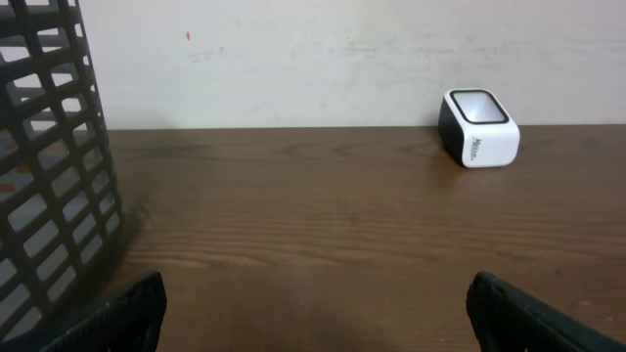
Give me the depth of the surface at (x=246, y=236).
1. 14.3 inches 2. 21.4 inches 3. 9.6 inches
1. 14.3 inches
Give me the depth of the surface at (x=597, y=316).
1. 6.8 inches 2. 10.7 inches
2. 10.7 inches
Give me the depth of the surface at (x=373, y=246).
1. 45.2 inches 2. 13.7 inches 3. 24.9 inches
2. 13.7 inches
